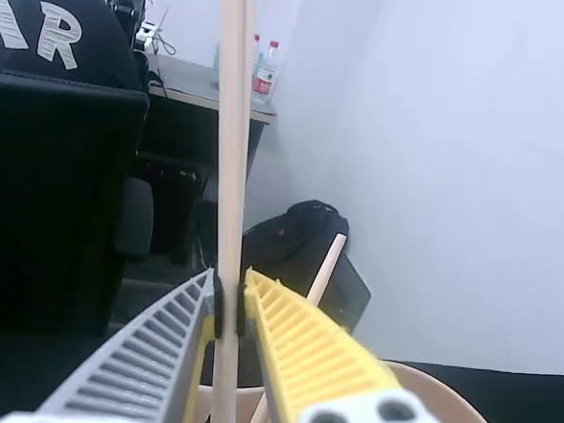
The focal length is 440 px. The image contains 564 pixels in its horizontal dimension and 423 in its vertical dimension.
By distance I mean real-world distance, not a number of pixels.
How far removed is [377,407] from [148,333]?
0.05 m

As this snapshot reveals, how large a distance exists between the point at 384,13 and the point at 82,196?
0.97 m

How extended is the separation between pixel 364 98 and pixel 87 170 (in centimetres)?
88.1

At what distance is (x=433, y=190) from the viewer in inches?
36.60

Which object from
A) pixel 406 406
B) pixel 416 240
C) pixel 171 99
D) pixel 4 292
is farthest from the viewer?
pixel 171 99

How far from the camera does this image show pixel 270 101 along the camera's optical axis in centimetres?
159.0

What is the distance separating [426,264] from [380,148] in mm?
329

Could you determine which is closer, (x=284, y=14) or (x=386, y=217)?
(x=386, y=217)

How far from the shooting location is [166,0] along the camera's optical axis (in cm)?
144.2

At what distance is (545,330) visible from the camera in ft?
2.25

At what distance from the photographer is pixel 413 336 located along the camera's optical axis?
92.2 centimetres

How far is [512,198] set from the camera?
0.77 meters

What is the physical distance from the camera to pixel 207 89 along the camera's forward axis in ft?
4.62

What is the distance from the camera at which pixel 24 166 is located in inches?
16.56

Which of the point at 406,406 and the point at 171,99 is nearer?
the point at 406,406

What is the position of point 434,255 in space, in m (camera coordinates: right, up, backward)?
(0.312, -0.090, -0.900)

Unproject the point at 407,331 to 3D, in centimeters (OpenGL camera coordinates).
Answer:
(26.6, -25.5, -93.8)

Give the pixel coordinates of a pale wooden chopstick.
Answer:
[236,129]
